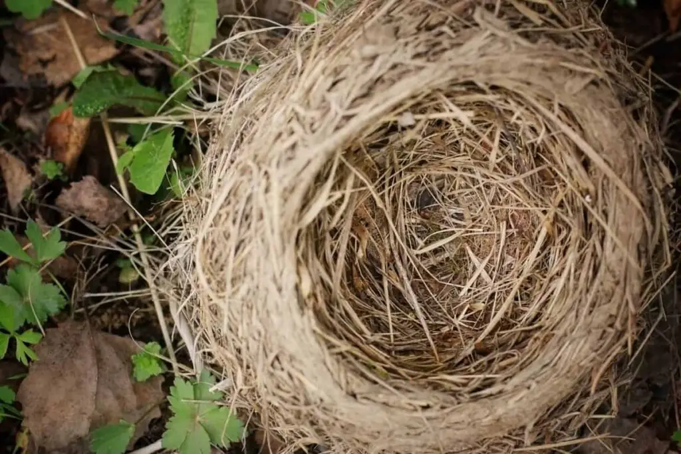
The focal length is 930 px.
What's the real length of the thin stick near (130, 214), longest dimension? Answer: Roughly 12.8 centimetres.
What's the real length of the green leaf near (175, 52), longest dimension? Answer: Roughly 5.2 centimetres.
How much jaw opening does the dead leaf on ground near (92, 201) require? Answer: Roughly 1.3 centimetres.
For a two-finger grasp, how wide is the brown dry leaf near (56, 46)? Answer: Roughly 2.6 centimetres.
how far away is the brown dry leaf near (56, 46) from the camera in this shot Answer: Roughly 32.3 centimetres.
